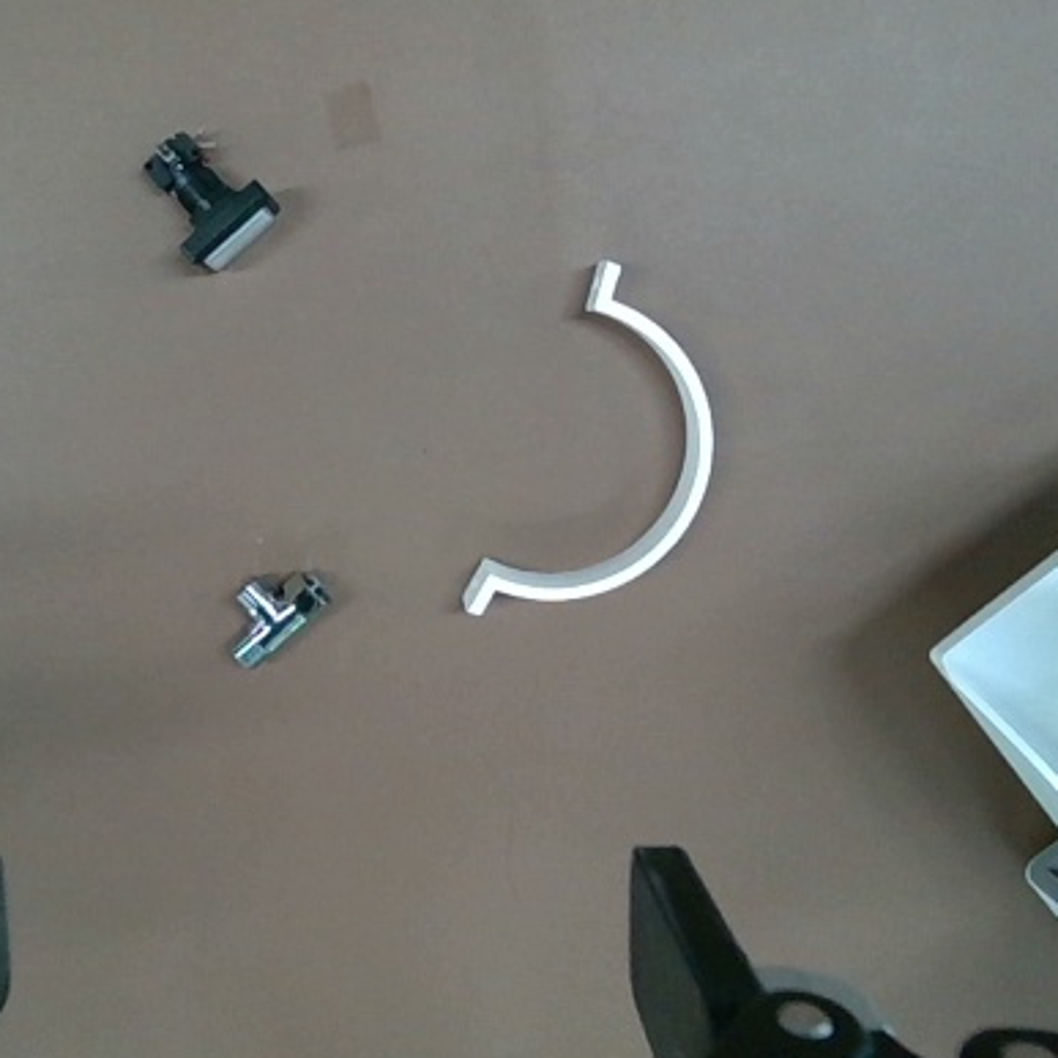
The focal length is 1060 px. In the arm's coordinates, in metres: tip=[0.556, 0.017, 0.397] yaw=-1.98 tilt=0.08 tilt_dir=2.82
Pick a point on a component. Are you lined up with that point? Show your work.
Component: pixel (233, 217)
Spot straight below the gripper: (366, 462)
Gap right in the picture ≈ -0.061 m
Gap up in the picture ≈ 0.125 m
Picture right, in the arm's axes = (cos(yaw), sin(yaw)) = (cos(-1.98), sin(-1.98)) = (-0.398, -0.917)
Picture up, in the arm's axes = (-sin(yaw), cos(yaw)) = (0.917, -0.398)
Move = gap right × picture right + gap up × picture up = -0.061 × (-0.398, -0.917) + 0.125 × (0.917, -0.398) = (0.139, 0.006) m
New position = tip + move = (0.556, 0.017) + (0.139, 0.006) = (0.695, 0.023) m
Length of the move = √(0.139² + 0.006²) = 0.139 m
Lined up (within 0.02 m)? 0.139 ≥ 0.02, so no
